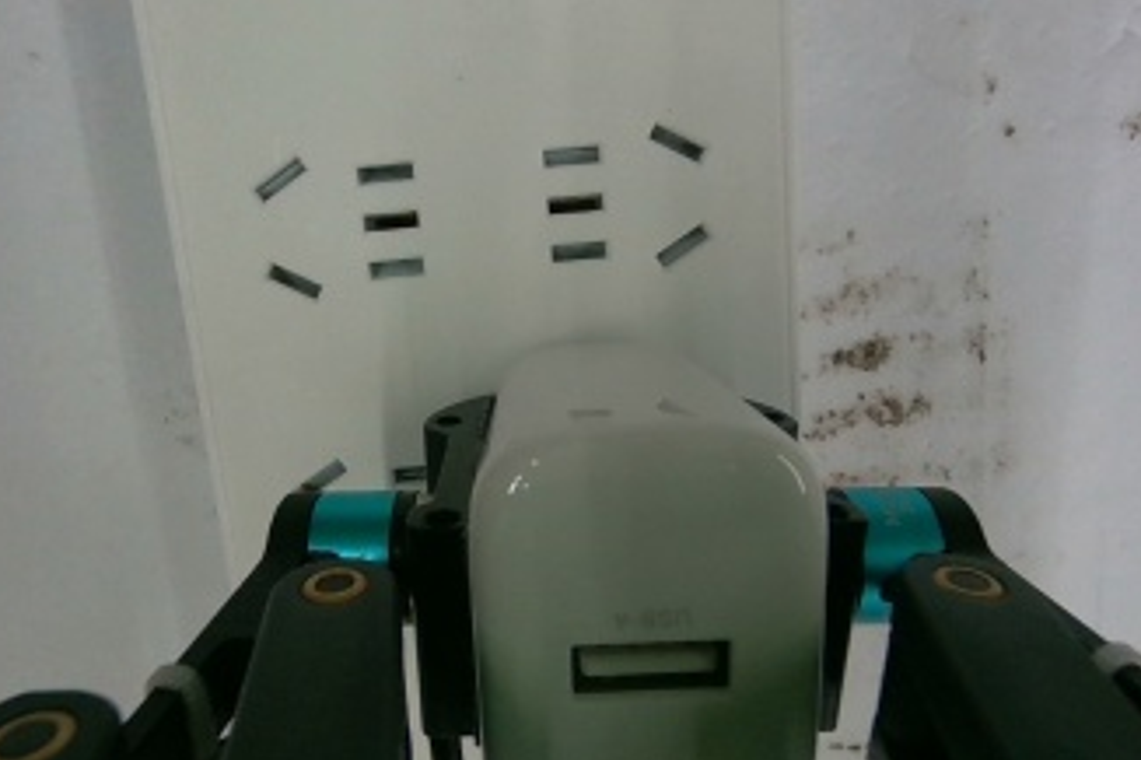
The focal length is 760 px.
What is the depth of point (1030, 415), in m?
0.14
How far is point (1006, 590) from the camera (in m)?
0.07
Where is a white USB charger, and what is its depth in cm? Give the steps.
Position in the image: (638, 611)
Edge pixels: (470, 590), (824, 590)
Size in pixels = 824 - 470 = 354 px
Actual size ≈ 2.9 cm
Distance from the camera = focal length · actual size / size in pixels = 760 · 2.9 / 354 = 6.2 cm
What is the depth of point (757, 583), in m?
0.06
